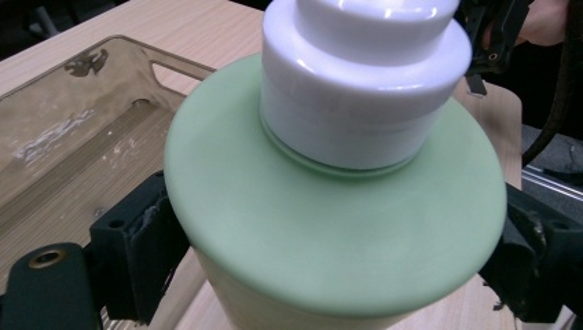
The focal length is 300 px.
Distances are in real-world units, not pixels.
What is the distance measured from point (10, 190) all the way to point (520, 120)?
54.0 centimetres

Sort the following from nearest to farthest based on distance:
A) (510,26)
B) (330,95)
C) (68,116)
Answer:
(330,95) → (510,26) → (68,116)

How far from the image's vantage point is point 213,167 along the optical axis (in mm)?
61

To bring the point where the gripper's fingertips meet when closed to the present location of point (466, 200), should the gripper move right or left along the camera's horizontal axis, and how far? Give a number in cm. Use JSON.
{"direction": "right", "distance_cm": 2.7}

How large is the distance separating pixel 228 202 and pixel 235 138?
0.015 m

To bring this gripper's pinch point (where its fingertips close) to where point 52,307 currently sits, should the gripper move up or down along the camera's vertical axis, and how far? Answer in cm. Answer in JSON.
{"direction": "down", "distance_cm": 1.6}

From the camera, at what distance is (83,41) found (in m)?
0.401

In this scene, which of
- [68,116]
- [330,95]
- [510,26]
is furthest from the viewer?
[68,116]

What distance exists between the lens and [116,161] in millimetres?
281

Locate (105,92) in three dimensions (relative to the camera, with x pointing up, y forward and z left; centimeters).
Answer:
(7.1, 29.1, 18.3)

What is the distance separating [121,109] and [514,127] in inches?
17.90

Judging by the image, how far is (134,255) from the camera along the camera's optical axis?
0.206 ft

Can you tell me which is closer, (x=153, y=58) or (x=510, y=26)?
(x=510, y=26)

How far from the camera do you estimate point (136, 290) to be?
65 mm

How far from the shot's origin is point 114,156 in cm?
28.4

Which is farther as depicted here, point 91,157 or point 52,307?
point 91,157

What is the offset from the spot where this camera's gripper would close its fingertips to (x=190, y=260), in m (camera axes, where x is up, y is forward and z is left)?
(-0.067, 0.118, 0.088)

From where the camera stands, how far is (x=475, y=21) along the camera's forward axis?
0.753ft

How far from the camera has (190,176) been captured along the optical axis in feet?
0.200

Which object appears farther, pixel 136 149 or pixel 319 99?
pixel 136 149

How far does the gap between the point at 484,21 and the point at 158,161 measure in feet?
0.990

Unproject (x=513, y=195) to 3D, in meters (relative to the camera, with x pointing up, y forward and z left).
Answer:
(-0.008, 0.075, -0.056)

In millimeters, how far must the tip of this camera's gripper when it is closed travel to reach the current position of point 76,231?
224

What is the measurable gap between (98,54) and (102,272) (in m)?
0.275

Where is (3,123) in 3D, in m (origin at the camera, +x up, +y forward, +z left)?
(0.032, 0.223, 0.216)

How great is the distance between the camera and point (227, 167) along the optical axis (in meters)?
0.061

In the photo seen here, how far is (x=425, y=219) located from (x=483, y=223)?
0.49 inches
